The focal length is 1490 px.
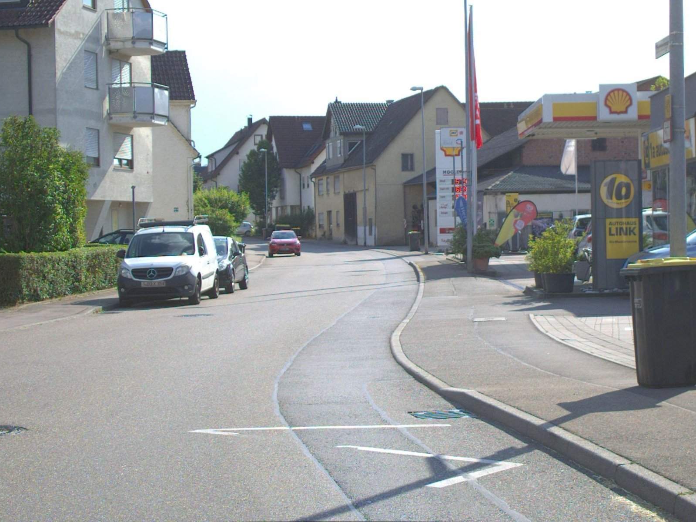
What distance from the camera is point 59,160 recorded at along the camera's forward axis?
122 ft

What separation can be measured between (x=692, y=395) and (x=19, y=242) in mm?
27213

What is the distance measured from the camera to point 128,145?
183 feet

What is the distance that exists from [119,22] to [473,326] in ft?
120

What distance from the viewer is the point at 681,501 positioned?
25.6 ft

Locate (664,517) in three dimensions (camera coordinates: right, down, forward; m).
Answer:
(1.63, 1.32, 7.73)

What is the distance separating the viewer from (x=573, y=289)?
29.1 meters

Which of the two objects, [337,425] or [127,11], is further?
[127,11]

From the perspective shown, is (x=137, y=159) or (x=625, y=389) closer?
(x=625, y=389)

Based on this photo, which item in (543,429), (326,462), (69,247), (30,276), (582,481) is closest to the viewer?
(582,481)

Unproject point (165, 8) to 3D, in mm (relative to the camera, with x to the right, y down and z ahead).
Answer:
(-7286, -9995, 59279)

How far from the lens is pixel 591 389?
1253 centimetres

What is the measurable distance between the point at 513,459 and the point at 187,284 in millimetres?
23075

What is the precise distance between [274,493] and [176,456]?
159cm

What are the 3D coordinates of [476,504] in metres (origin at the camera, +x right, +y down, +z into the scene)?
(0.71, 1.34, 8.26)

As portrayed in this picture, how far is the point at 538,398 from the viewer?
12.0 meters

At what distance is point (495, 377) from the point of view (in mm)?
14133

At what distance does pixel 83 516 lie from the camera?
7.98m

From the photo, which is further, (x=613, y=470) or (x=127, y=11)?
(x=127, y=11)

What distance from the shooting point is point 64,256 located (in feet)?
108

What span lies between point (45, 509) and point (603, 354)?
9.00 meters

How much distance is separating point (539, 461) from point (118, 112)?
154 ft

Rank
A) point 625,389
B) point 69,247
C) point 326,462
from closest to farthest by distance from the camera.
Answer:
point 326,462 → point 625,389 → point 69,247
